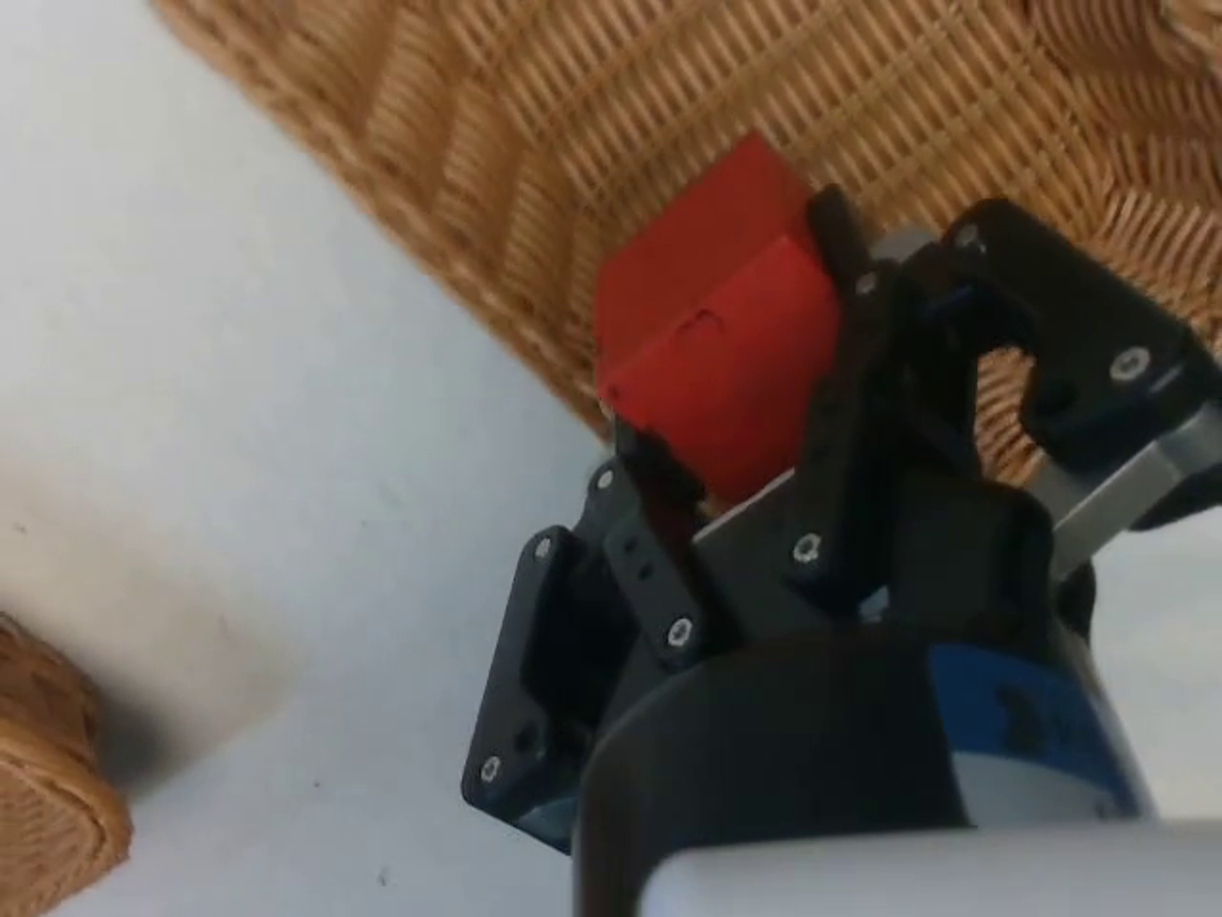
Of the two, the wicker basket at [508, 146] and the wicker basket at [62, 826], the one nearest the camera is the wicker basket at [508, 146].
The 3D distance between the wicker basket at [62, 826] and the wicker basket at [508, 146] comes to 32.9 centimetres.
